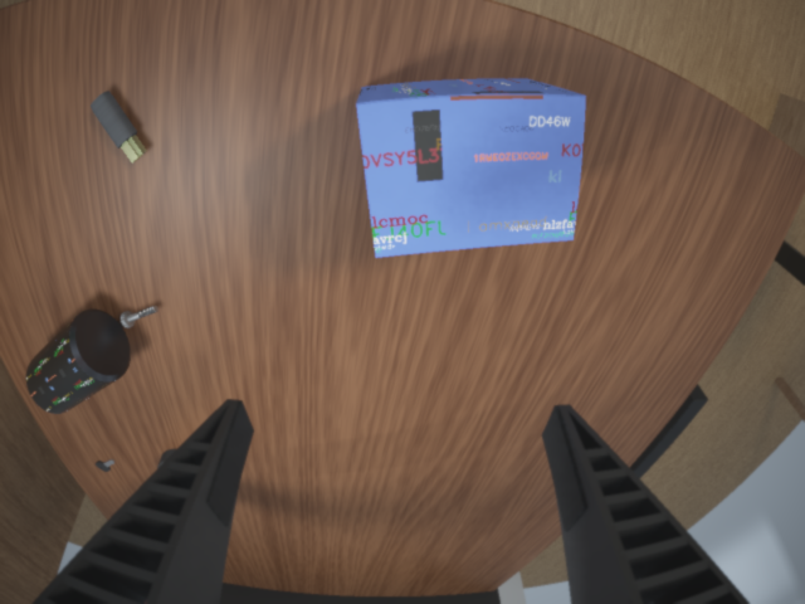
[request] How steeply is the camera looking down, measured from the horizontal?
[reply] 55 deg
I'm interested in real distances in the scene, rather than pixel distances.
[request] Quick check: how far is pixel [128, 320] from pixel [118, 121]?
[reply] 0.169m
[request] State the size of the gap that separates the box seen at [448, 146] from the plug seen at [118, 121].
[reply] 0.150m
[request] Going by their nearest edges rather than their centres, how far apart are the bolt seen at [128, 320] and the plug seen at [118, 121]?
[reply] 0.121m
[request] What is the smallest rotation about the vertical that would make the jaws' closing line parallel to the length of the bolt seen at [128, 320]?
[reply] 17 deg
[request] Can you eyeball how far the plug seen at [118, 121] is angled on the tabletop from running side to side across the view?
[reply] 63 deg
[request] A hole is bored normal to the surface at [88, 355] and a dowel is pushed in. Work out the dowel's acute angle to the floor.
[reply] 1 deg
